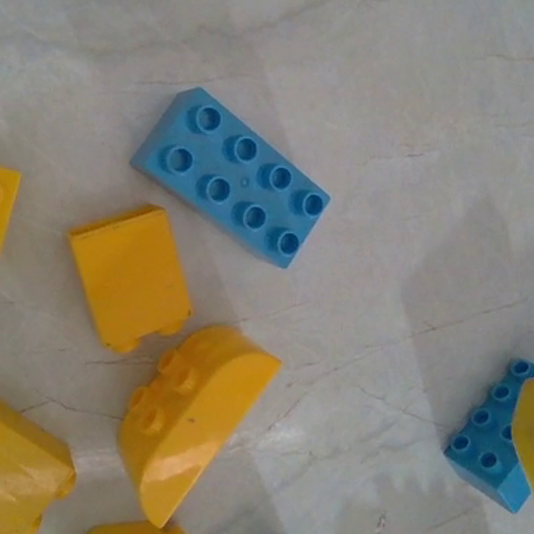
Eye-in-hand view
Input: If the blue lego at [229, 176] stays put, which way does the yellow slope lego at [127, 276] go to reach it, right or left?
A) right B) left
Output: A
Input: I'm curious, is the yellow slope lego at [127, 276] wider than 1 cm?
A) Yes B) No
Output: A
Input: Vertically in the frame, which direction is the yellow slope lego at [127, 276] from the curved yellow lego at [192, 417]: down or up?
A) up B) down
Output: A
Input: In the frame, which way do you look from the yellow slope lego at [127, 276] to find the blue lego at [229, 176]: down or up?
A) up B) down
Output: A
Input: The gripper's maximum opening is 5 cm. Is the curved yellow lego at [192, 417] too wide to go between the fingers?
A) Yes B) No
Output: B
